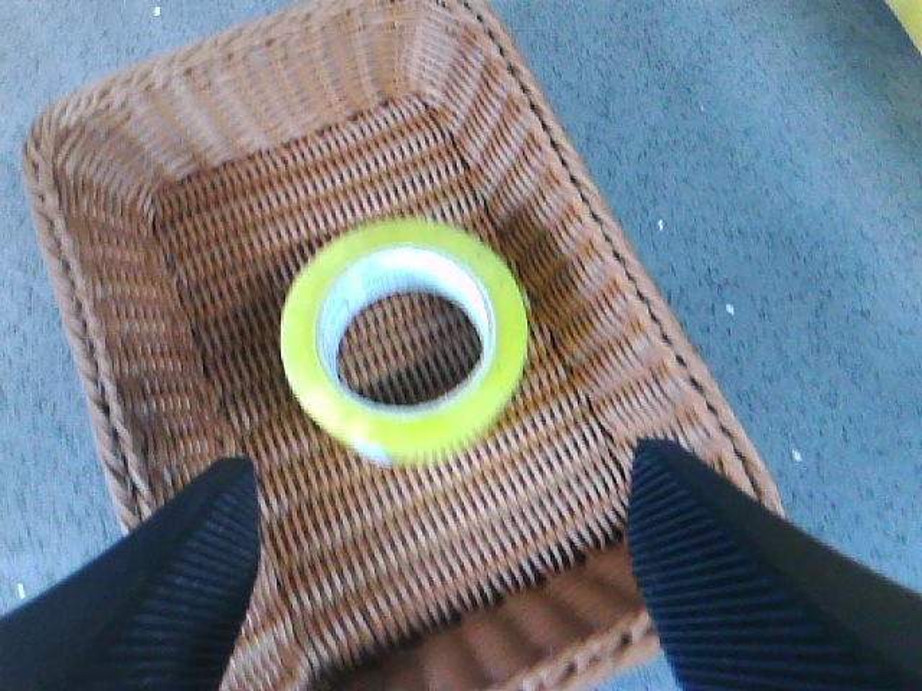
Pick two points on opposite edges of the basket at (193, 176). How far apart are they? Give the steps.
Actual span ≈ 24.3 cm
Opposite edges: (119, 518), (614, 223)
Apparent span = √((614 - 119)² + (518 - 223)²) = 576 px
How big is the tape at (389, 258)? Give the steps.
Actual span ≈ 11.0 cm
Opposite edges: (336, 438), (470, 237)
Apparent span = √((470 - 336)² + (438 - 237)²) = 242 px
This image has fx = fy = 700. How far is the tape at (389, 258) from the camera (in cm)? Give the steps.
Distance from the camera = focal length × actual span / apparent span = 700 × 11.0 / 242 = 31.8 cm
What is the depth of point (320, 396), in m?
0.30
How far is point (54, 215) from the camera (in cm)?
33.1
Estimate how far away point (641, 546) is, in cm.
11.1
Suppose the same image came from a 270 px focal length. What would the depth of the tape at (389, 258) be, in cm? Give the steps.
Distance from the camera = focal length × actual span / apparent span = 270 × 11.0 / 242 = 12.3 cm
